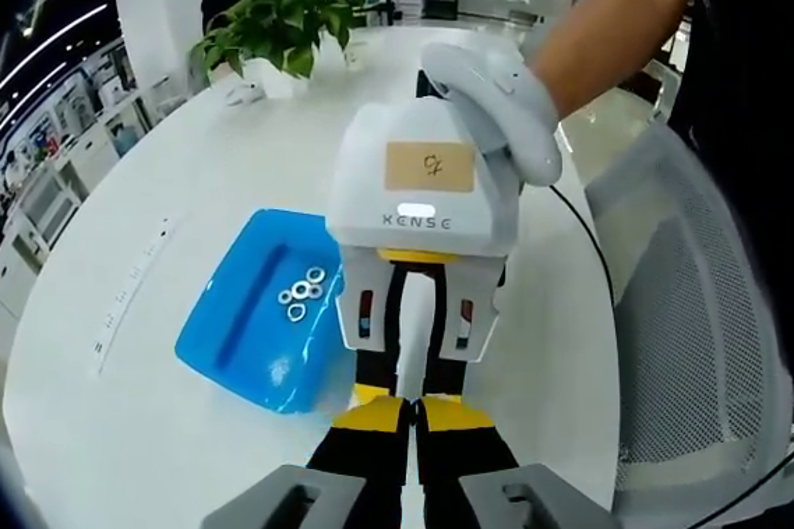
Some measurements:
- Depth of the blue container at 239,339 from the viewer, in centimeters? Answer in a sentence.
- From where the picture was taken, the blue container at 239,339 is about 23.7 cm away.
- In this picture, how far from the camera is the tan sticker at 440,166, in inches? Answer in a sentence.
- Measured from the camera, the tan sticker at 440,166 is 3.2 in away.
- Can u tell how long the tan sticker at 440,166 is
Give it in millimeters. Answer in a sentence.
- The longest visible dimension of the tan sticker at 440,166 is 25 mm.
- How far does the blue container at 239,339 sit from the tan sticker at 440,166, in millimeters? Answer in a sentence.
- Measured point to point, the tan sticker at 440,166 and the blue container at 239,339 are 250 mm apart.
